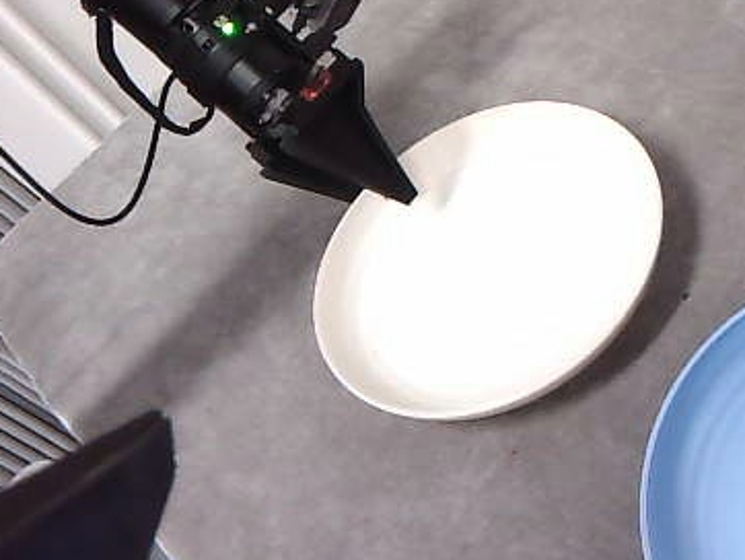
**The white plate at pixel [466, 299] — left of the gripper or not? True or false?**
True.

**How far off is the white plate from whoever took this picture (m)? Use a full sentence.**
The camera is separated from the white plate by 0.488 m.

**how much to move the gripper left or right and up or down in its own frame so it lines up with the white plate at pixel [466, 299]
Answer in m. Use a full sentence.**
Aligning the claw with the white plate at pixel [466, 299] in the gripper's frame takes 0.025 m left and 0.146 m down.

